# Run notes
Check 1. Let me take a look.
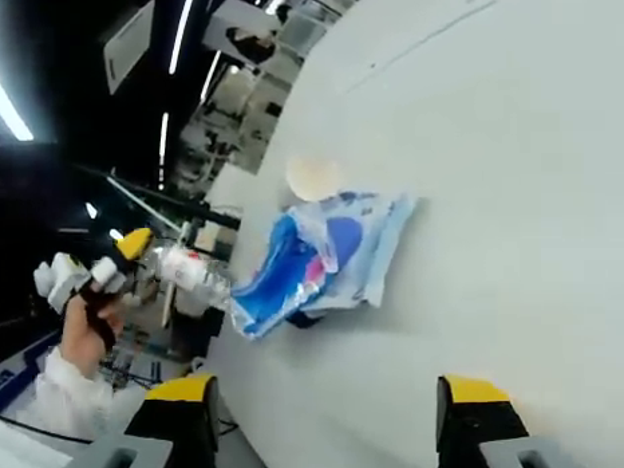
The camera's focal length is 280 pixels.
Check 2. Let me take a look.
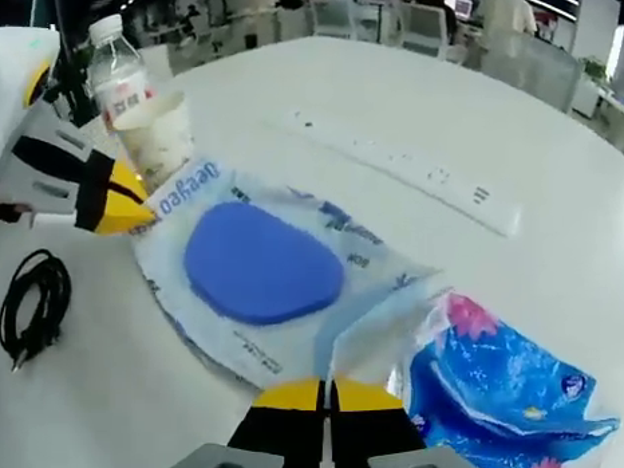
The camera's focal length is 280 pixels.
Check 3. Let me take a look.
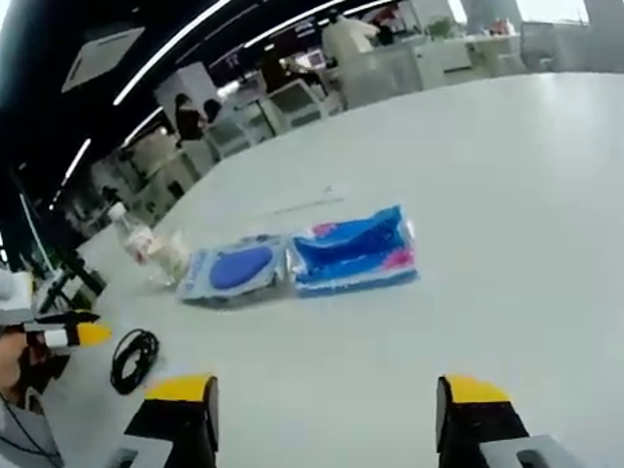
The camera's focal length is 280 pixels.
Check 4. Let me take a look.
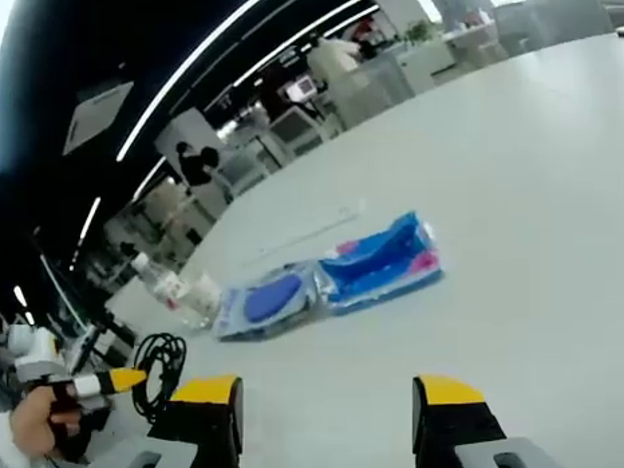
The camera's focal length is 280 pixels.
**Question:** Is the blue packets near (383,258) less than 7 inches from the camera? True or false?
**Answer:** false

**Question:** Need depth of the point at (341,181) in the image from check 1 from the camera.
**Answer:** 13.8 inches or so.

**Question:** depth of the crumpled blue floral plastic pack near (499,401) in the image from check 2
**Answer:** 4.0 inches, roughly.

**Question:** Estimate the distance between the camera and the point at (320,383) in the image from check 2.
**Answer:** It's roughly 3.8 inches from the lens.

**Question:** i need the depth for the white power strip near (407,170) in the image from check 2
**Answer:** I'd say 9.8 inches.

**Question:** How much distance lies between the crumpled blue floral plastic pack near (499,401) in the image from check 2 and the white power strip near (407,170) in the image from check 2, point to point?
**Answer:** About 8.1 inches apart.

